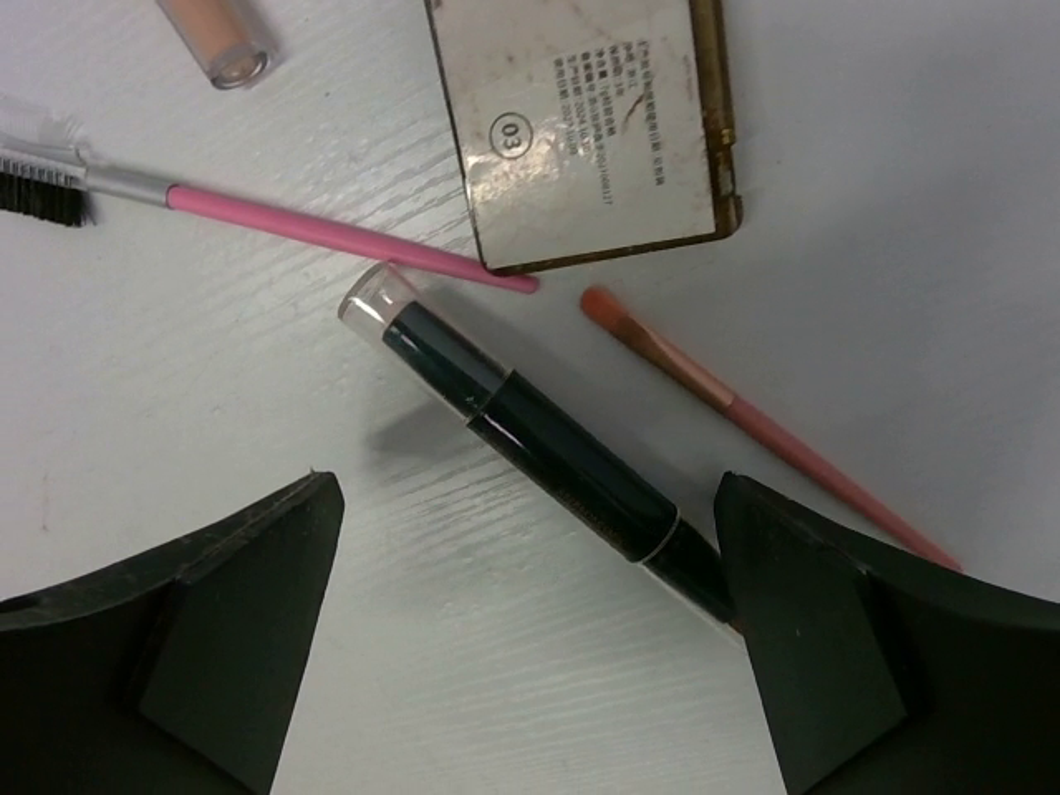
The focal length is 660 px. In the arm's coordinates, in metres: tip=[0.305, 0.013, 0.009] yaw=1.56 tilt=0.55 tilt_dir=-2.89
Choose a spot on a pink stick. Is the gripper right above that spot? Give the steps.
Pink stick: at (300, 227)
Spot straight below the gripper: (529, 472)
Offset right in the picture ≈ -0.050 m
Offset up in the picture ≈ 0.057 m
Picture right, in the arm's axes = (cos(yaw), sin(yaw)) = (cos(1.56), sin(1.56)) = (0.011, 1.000)
Picture up, in the arm's axes = (-sin(yaw), cos(yaw)) = (-1.000, 0.011)
Move = offset right × picture right + offset up × picture up = -0.050 × (0.011, 1.000) + 0.057 × (-1.000, 0.011) = (-0.058, -0.049) m
Target = tip + move = (0.305, 0.013) + (-0.058, -0.049) = (0.247, -0.036) m
Length of the move = √((-0.058)² + (-0.049)²) = 0.076 m
Lined up (within 0.02 m)? 0.076 ≥ 0.02, so no
